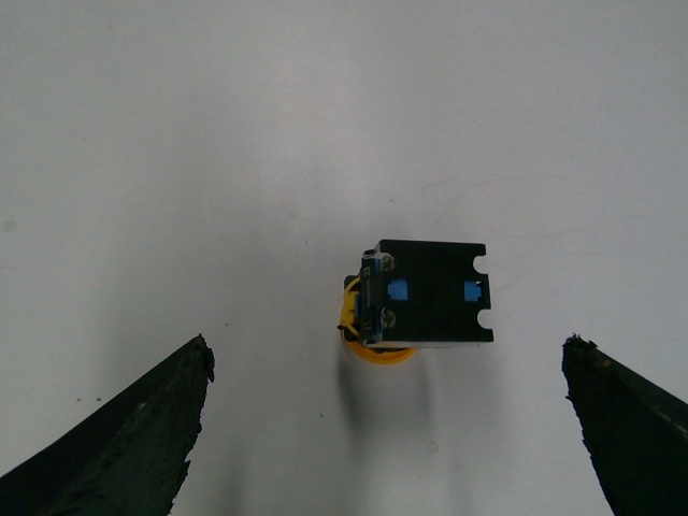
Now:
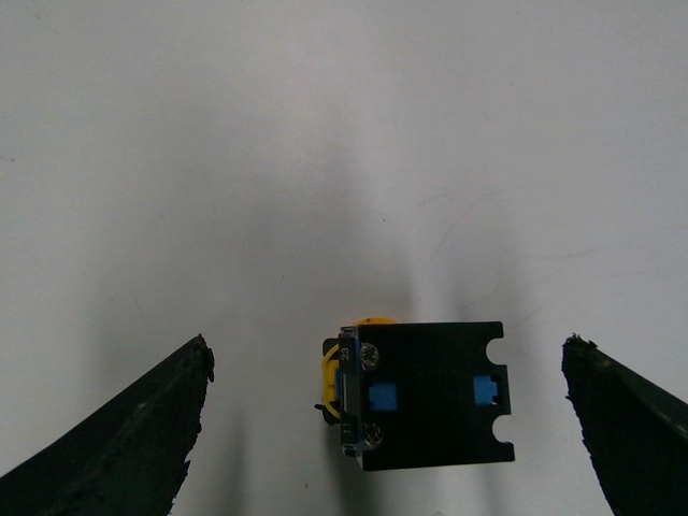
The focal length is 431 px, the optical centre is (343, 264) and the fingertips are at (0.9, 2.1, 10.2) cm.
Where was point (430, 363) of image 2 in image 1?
[432, 269]
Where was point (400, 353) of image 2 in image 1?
[410, 260]
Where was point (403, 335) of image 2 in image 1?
[412, 248]
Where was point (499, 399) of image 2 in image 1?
[482, 298]
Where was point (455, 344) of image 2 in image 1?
[450, 257]
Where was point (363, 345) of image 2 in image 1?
[383, 255]
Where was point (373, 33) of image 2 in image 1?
[381, 51]
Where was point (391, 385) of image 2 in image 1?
[404, 282]
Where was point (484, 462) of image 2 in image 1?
[470, 343]
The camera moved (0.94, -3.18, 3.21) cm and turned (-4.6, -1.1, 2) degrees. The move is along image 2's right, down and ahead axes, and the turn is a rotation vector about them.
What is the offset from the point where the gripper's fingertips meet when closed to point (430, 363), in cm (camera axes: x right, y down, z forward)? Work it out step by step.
In image 1: (432, 269)
Lens distortion: small
Without the rotation = (432, 269) rotated by (4.6, 1.1, -2) degrees = (440, 231)
Parallax in y = 231 - 363 = -132 px
Pixels from centre = 231 - 264 = -33 px
Depth = (focal length * move down - pixels from centre * move ahead) / parallax = (431 * (-3.18) - (-33) * 3.21) / (-132) = (-1370.58 - (-105.93)) / (-132) = -1264.65 / (-132) = 9.6 cm
Right of the camera = (x - centre x) * depth / focal length = (430 - 343) * 9.6 / 431 = 1.9 cm
Down from the camera = (y - centre y) * depth / focal length = (363 - 264) * 9.6 / 431 = 2.2 cm
From the fingertips = (right, down, depth) - fingertips = (1.9, 2.2, 9.6) - (0.9, 2.1, 10.2) = (1.0, 0.1, -0.6) cm
Is that point where the fingertips would close? yes
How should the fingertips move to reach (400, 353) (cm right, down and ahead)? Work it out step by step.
In image 1: (410, 260)
Lens distortion: small
Without the rotation = (410, 260) rotated by (4.6, 1.1, -2) degrees = (418, 223)
Parallax in y = 223 - 353 = -130 px
Pixels from centre = 223 - 264 = -41 px
Depth = (focal length * move down - pixels from centre * move ahead) / parallax = (431 * (-3.18) - (-41) * 3.21) / (-130) = (-1370.58 - (-131.61)) / (-130) = -1238.97 / (-130) = 9.5 cm
Right of the camera = (x - centre x) * depth / focal length = (400 - 343) * 9.5 / 431 = 1.3 cm
Down from the camera = (y - centre y) * depth / focal length = (353 - 264) * 9.5 / 431 = 2.0 cm
From the fingertips = (right, down, depth) - fingertips = (1.3, 2.0, 9.5) - (0.9, 2.1, 10.2) = (0.4, -0.1, -0.7) cm
Is that point where the fingertips would close? yes
